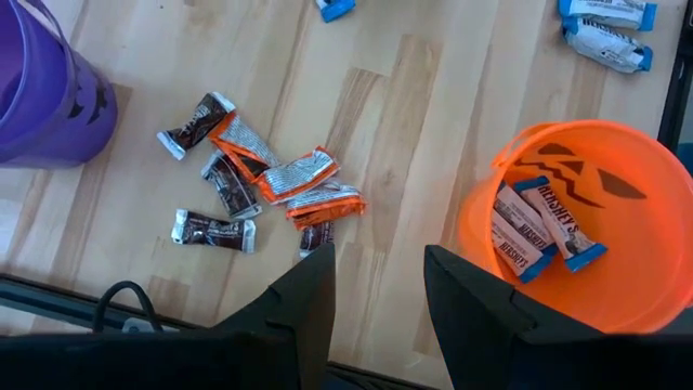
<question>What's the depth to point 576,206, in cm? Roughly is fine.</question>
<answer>32</answer>
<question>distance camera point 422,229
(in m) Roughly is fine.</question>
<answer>0.34</answer>
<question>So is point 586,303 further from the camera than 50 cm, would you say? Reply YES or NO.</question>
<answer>NO</answer>
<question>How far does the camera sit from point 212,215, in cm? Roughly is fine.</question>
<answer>34</answer>
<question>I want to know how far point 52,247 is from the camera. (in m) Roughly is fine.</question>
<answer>0.33</answer>
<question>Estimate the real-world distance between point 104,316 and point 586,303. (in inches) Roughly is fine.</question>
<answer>16</answer>
